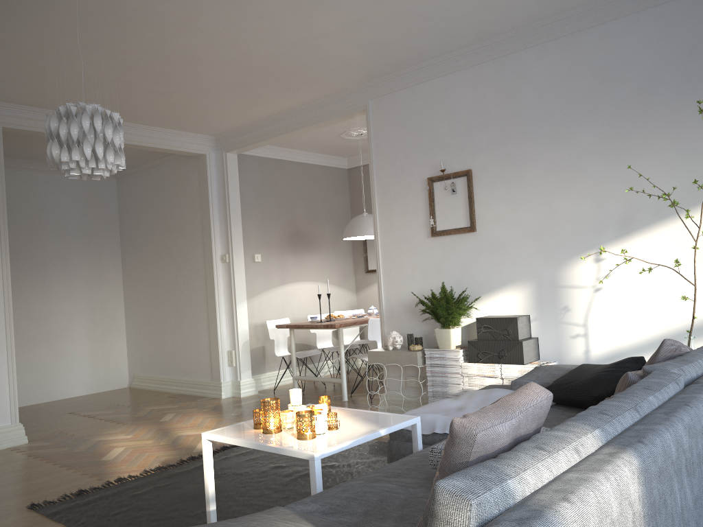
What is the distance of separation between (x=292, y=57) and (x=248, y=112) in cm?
140

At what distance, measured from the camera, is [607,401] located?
5.80 ft

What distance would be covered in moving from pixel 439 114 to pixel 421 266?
119 centimetres

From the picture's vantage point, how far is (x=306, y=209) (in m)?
7.59

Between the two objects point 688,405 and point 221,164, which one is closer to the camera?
point 688,405

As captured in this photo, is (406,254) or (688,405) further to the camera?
(406,254)

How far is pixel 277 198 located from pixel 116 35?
11.5 ft

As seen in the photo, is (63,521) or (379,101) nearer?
(63,521)

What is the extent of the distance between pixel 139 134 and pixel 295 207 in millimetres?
2138

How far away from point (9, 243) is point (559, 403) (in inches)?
246

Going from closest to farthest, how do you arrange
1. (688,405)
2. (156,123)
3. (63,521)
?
(688,405) < (63,521) < (156,123)

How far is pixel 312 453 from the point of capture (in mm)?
2250

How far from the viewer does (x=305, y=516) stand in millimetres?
1803

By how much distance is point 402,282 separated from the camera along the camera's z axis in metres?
5.01

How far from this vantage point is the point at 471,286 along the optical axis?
15.0ft

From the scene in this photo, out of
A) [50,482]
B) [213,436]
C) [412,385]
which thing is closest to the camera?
[213,436]

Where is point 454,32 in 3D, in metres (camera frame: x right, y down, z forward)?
(0.71, -1.65, 4.16)

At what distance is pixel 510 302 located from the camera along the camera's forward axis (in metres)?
4.38

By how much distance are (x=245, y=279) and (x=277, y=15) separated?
3573 millimetres

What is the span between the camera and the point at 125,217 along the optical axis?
7708 millimetres

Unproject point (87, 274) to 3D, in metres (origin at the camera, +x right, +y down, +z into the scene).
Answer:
(-3.24, 0.01, 7.48)

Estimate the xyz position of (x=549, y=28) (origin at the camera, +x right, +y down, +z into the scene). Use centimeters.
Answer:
(133, -164, 407)

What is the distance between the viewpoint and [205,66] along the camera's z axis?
4465 mm
